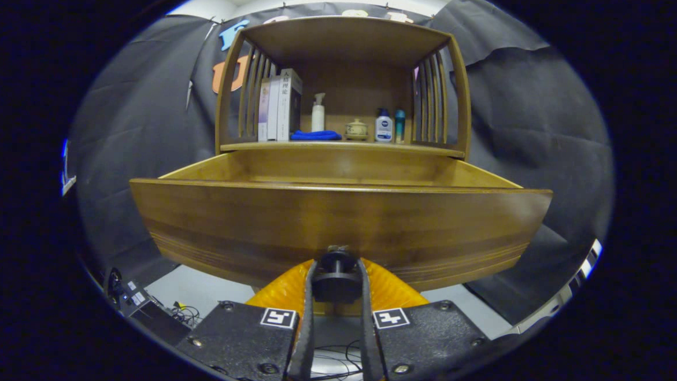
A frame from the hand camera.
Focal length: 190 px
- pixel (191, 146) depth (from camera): 88 cm
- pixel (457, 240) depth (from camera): 16 cm
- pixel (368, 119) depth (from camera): 64 cm
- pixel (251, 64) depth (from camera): 43 cm
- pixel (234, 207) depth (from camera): 15 cm
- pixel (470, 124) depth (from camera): 29 cm
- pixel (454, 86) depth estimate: 75 cm
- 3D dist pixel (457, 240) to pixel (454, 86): 110 cm
